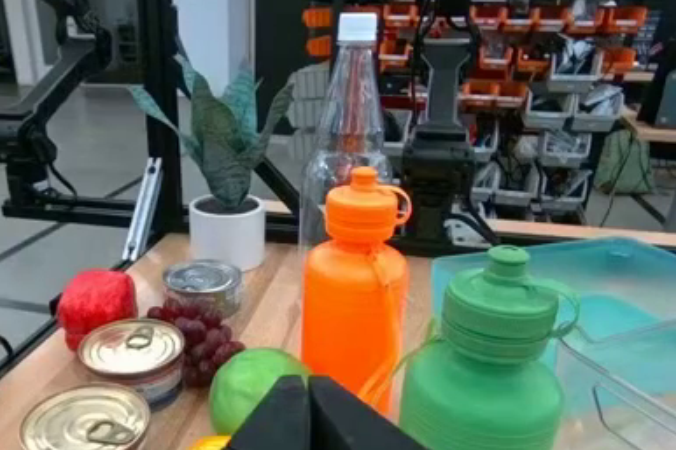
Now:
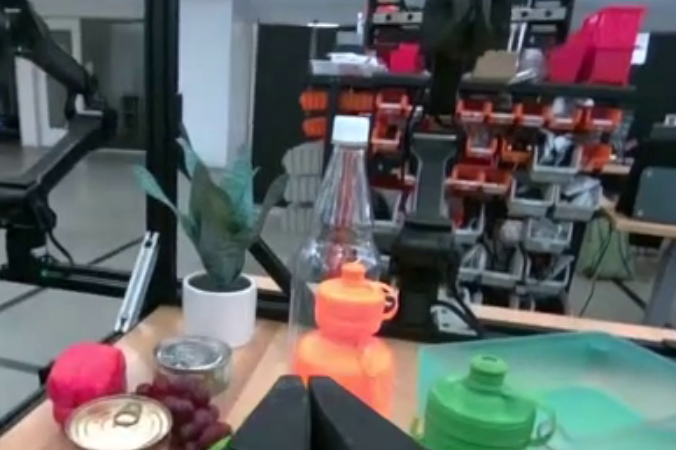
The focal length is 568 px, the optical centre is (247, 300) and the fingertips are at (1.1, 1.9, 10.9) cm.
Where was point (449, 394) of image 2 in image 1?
[467, 289]
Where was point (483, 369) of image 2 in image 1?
[503, 259]
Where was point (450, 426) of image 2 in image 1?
[469, 320]
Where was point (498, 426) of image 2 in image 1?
[518, 316]
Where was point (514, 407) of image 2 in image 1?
[535, 296]
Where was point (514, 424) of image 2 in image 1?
[535, 313]
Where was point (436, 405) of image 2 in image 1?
[454, 300]
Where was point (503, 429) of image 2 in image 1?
[524, 319]
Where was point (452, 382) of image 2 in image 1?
[471, 277]
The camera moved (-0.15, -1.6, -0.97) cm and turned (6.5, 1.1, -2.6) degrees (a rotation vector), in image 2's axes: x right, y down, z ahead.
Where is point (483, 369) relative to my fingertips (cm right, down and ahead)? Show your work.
Same point in image 1: (503, 259)
Lens distortion: small
Without the rotation = (503, 259) rotated by (-6.5, -1.1, 2.6) degrees = (490, 335)
Parallax in y = 335 - 369 = -34 px
Pixels from centre = 335 - 300 = 35 px
Depth = (focal length × move down - pixels from centre × move ahead) / parallax = (568 × (-1.6) - 35 × (-0.97)) / (-34) = (-908.8 - (-33.95)) / (-34) = -874.85 / (-34) = 25.7 cm
Right of the camera = (x - centre x) × depth / focal length = (483 - 247) × 25.7 / 568 = 10.7 cm
Down from the camera = (y - centre y) × depth / focal length = (369 - 300) × 25.7 / 568 = 3.1 cm
From the fingertips = (right, down, depth) - fingertips = (10.7, 3.1, 25.7) - (1.1, 1.9, 10.9) = (9.6, 1.2, 14.8) cm
Between the fingers? no
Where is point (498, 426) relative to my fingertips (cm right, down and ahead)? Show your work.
Same point in image 1: (518, 316)
Lens distortion: small
Without the rotation = (518, 316) rotated by (-6.5, -1.1, 2.6) degrees = (505, 393)
Parallax in y = 393 - 426 = -33 px
Pixels from centre = 393 - 300 = 93 px
Depth = (focal length × move down - pixels from centre × move ahead) / parallax = (568 × (-1.6) - 93 × (-0.97)) / (-33) = (-908.8 - (-90.21)) / (-33) = -818.59 / (-33) = 24.8 cm
Right of the camera = (x - centre x) × depth / focal length = (498 - 247) × 24.8 / 568 = 11.0 cm
Down from the camera = (y - centre y) × depth / focal length = (426 - 300) × 24.8 / 568 = 5.5 cm
From the fingertips = (right, down, depth) - fingertips = (11.0, 5.5, 24.8) - (1.1, 1.9, 10.9) = (9.9, 3.6, 13.9) cm
Between the fingers? no
